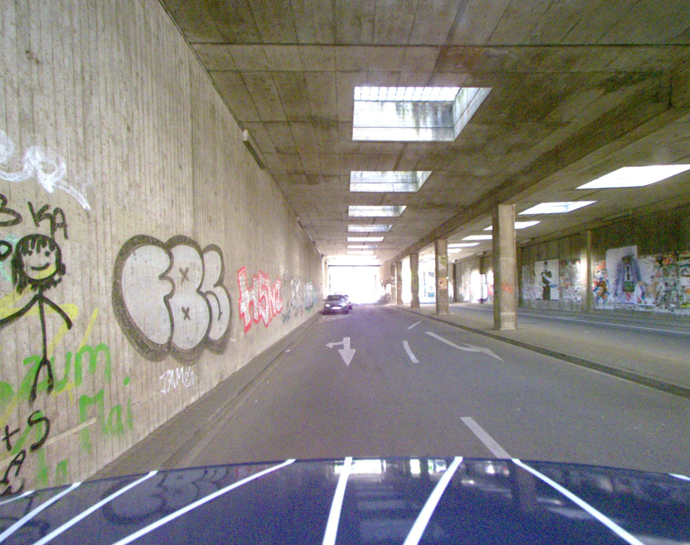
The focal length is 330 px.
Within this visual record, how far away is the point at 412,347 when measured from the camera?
923cm

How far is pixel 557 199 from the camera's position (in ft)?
39.9

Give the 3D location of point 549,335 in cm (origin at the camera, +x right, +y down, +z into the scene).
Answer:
(670, 209, 1045)

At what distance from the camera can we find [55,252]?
2.45 metres

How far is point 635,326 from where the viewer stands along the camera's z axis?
13032 mm

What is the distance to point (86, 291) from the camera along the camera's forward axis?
8.87 feet

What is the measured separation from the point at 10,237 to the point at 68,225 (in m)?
0.47

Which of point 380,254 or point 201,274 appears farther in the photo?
point 380,254

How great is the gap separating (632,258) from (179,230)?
62.0 ft

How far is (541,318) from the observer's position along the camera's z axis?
17.1 m

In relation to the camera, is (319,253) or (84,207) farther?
(319,253)

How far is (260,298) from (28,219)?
19.6ft

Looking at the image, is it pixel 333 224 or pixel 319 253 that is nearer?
pixel 333 224

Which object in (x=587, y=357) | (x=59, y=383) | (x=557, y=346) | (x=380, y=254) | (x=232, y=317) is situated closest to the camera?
(x=59, y=383)

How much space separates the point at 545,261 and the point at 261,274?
67.5ft

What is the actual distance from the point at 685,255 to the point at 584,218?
4.20 meters

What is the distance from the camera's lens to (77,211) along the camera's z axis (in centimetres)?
269

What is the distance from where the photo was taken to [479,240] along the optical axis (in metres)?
22.5

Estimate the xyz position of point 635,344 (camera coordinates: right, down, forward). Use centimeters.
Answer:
(786, 195, 858)

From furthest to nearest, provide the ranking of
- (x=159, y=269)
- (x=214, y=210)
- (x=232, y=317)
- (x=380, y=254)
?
(x=380, y=254), (x=232, y=317), (x=214, y=210), (x=159, y=269)

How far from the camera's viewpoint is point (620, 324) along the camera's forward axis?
1390 centimetres

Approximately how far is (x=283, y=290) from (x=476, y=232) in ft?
42.1

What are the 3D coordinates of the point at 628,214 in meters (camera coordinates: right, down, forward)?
(13.11, -2.65, 15.09)
